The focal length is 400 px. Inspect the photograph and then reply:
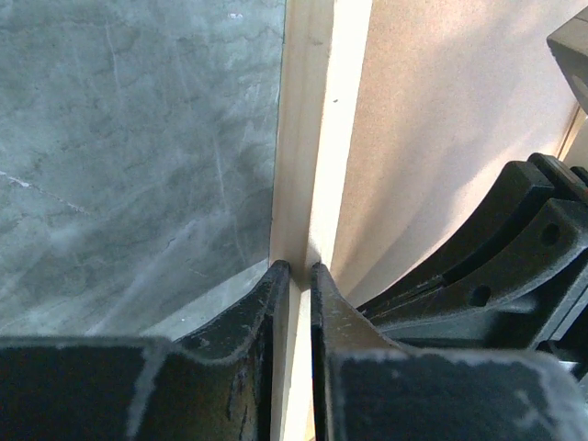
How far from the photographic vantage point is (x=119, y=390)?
0.03 m

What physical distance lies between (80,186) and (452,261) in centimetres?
13.5

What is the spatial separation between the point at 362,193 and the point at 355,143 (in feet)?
0.08

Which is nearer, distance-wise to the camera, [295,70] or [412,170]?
[295,70]

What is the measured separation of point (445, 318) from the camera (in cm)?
14.7

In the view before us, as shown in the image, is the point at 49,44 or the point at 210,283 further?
the point at 210,283

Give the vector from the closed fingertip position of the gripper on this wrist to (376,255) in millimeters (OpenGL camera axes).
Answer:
(38, 1, -43)

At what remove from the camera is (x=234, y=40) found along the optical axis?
111 millimetres

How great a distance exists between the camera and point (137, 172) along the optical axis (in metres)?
0.11

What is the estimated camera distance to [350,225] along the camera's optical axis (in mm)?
169

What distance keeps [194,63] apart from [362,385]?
97mm

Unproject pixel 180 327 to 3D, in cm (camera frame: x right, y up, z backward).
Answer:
(-4.0, -3.8, -14.3)

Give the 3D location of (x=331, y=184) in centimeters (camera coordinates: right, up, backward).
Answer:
(1.2, 1.2, -12.7)

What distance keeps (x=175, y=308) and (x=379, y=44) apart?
0.377ft

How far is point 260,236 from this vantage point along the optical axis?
0.15m

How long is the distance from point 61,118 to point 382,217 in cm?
13.1

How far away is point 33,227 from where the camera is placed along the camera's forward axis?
0.320 feet

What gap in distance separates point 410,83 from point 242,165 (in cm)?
7.6

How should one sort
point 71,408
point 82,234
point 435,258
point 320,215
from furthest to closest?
point 435,258, point 320,215, point 82,234, point 71,408

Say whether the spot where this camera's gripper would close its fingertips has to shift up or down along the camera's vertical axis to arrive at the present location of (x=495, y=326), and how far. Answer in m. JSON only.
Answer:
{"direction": "down", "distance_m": 0.023}

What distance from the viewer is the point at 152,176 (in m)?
0.11

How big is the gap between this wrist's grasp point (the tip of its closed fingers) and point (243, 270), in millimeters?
22

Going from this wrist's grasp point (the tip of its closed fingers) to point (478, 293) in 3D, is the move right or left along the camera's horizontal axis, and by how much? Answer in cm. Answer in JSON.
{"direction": "right", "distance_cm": 6.6}

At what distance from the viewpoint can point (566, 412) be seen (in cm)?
3.0

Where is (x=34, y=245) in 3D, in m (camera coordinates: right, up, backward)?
(-0.063, -0.006, -0.099)

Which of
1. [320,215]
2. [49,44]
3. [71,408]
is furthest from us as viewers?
[320,215]
